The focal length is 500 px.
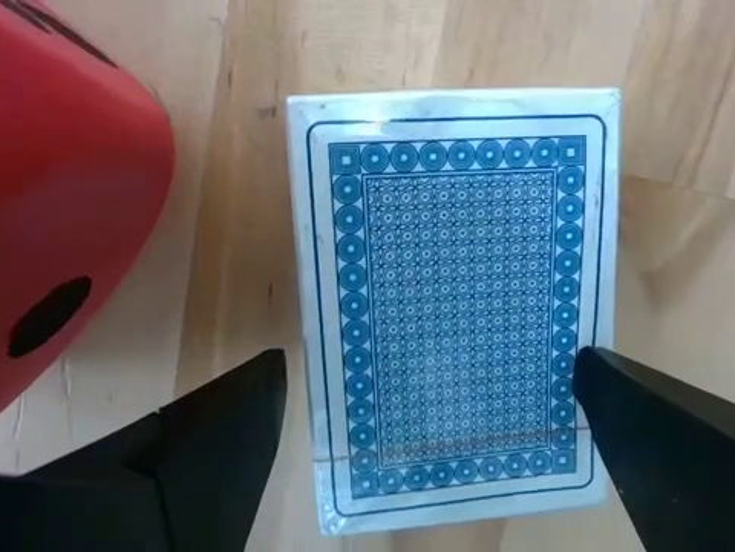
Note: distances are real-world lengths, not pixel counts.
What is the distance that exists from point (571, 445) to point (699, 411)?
1.46 inches

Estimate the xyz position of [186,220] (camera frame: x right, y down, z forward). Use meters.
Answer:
(-0.039, -0.012, 0.110)

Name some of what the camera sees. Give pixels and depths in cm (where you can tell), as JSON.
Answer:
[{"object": "blue card pack", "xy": [454, 299], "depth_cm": 9.6}, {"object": "red die", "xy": [6, 215]}]

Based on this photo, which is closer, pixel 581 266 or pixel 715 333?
pixel 581 266

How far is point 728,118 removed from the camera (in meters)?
0.108

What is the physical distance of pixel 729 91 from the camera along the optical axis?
4.21 inches

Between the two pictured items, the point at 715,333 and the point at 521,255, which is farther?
the point at 715,333

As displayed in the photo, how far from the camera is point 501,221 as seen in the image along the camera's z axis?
9.3 cm

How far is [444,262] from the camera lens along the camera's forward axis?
94mm

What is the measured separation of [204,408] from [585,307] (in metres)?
0.074

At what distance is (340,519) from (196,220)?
7.1 cm

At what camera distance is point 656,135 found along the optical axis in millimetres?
108

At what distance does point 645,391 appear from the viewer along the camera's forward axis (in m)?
0.082

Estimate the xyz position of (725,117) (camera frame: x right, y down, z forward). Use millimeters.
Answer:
(82, -36, 108)

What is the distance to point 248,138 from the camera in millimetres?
107

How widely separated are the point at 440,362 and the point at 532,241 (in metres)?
0.030

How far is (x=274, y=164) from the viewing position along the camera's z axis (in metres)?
0.108
